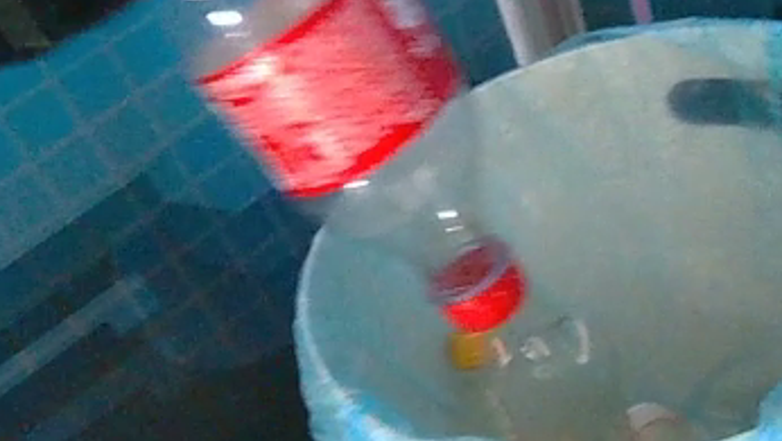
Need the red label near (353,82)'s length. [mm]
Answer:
61 millimeters.
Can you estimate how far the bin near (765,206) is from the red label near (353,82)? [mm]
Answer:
287 millimeters.
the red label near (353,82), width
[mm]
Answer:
43 millimeters.
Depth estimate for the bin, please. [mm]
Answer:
438 millimeters.
